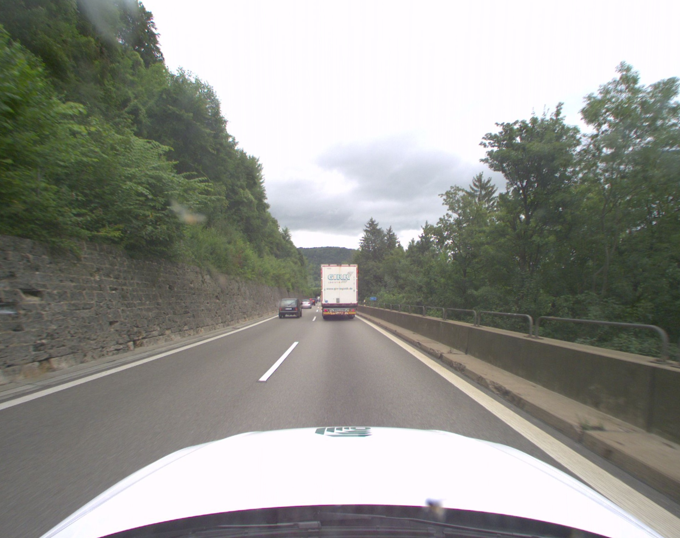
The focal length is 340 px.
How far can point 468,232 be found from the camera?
21.6 metres

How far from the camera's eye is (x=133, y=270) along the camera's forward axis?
11.2 metres

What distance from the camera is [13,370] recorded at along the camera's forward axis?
6200 mm

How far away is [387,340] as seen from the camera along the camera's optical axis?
39.5ft

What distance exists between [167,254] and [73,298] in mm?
5719

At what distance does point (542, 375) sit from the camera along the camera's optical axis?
531cm

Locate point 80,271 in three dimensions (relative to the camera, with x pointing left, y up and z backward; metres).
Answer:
(6.68, -0.08, -8.73)

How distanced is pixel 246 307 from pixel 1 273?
17.7 meters

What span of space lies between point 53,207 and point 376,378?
8445 millimetres

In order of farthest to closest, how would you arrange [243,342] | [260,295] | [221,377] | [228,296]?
[260,295] → [228,296] → [243,342] → [221,377]

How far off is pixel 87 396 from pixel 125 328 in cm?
502

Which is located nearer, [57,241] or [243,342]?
[57,241]

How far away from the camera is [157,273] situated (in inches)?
502

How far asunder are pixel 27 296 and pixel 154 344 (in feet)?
14.1

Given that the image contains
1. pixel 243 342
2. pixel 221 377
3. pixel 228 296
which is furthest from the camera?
pixel 228 296

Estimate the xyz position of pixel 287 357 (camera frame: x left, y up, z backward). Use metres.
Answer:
(1.39, -2.33, -8.81)

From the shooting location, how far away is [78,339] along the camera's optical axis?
792 cm

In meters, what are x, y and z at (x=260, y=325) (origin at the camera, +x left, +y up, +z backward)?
(4.78, -3.40, -20.33)

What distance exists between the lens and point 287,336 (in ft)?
46.2

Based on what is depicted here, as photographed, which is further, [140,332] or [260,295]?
[260,295]

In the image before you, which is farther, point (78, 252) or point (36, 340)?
point (78, 252)

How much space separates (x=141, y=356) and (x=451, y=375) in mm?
8107

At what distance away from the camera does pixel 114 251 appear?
34.4 ft
